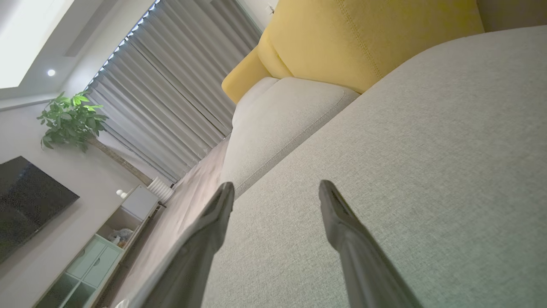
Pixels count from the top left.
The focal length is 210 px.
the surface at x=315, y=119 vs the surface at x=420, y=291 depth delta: 0.45 m
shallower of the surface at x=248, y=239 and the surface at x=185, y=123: The surface at x=248, y=239
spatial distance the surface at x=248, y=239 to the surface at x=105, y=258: 2.40 m
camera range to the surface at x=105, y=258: 1.97 m
